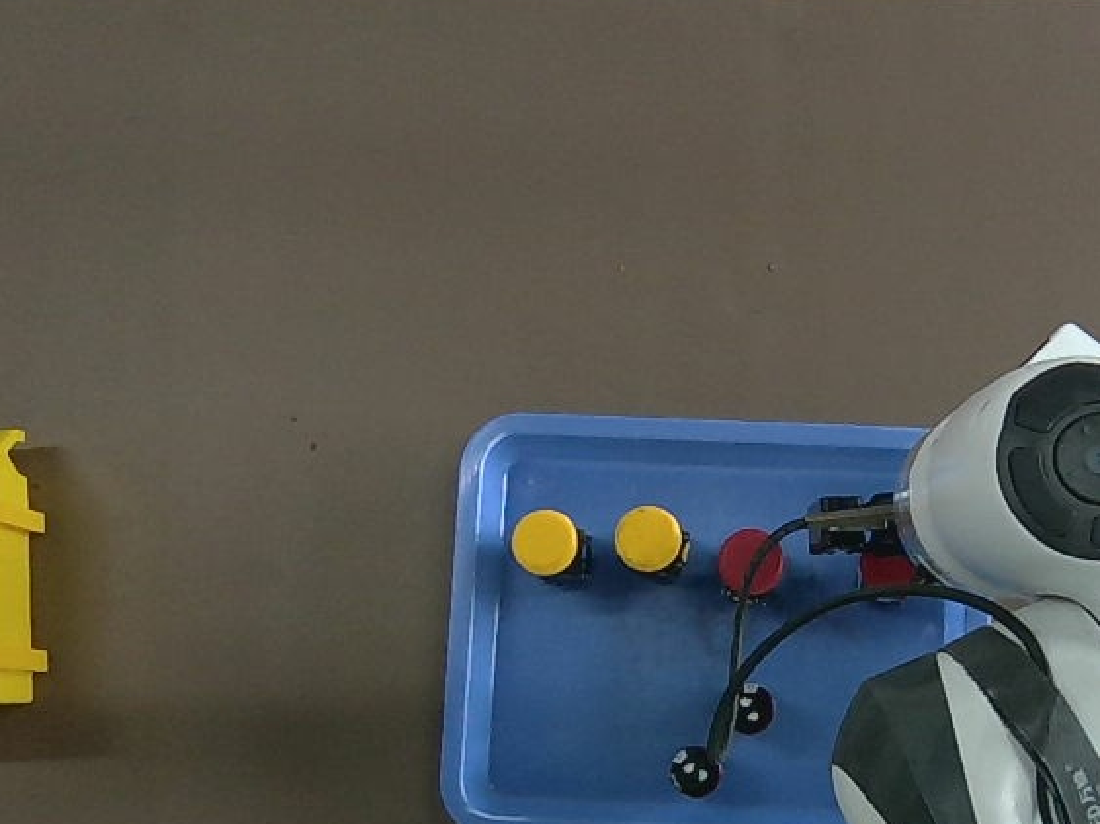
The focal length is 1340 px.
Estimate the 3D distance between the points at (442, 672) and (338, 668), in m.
0.067
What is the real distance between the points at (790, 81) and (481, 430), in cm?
31.1
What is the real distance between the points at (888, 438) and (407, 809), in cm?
38.2
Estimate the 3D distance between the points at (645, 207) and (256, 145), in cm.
26.1
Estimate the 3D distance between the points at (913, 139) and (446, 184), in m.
0.311
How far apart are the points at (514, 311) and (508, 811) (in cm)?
32.3
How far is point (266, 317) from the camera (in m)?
0.880
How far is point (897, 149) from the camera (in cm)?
89.0
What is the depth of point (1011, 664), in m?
0.490
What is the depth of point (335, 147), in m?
0.887
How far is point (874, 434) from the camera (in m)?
0.840
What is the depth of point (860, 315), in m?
0.878
